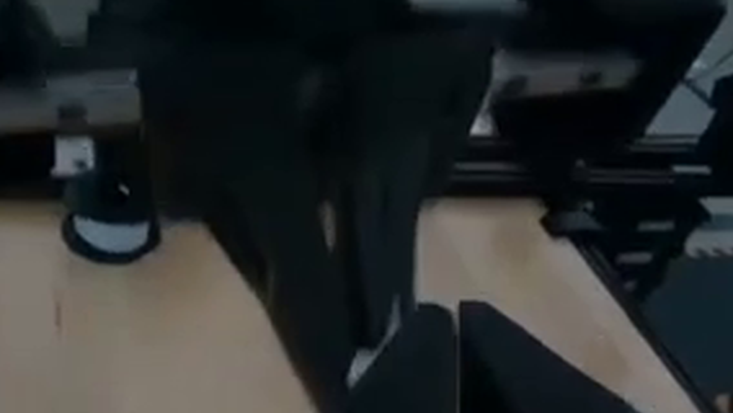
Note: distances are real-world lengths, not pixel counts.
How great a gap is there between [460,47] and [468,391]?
9.4cm

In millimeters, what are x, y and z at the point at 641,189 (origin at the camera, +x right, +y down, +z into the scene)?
(264, -16, 795)

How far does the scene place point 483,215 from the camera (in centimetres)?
71.8

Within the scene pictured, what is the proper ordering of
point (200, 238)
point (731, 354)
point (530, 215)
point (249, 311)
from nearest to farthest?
1. point (249, 311)
2. point (200, 238)
3. point (530, 215)
4. point (731, 354)

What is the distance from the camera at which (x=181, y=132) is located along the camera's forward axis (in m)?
0.167

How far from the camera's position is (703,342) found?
69.28 inches

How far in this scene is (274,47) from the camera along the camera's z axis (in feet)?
0.540

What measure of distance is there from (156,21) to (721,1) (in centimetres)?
12.5

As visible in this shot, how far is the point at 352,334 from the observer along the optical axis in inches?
6.07

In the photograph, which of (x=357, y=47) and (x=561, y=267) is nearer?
(x=357, y=47)

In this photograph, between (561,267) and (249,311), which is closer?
(249,311)

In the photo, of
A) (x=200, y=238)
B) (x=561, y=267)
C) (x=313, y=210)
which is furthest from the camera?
(x=561, y=267)

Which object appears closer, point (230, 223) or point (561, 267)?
point (230, 223)

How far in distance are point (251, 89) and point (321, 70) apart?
0.021 metres

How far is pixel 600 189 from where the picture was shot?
30.46 inches

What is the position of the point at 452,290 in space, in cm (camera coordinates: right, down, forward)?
(6.5, 6.2, 62.7)

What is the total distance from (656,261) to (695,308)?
1.097 meters

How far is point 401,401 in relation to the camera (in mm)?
75

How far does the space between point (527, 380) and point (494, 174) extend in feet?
2.218

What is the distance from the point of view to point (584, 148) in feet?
0.760

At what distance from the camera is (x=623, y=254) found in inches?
33.08

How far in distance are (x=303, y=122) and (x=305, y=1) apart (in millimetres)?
31

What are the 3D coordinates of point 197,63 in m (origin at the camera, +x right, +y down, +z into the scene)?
(-0.033, -0.028, 0.163)
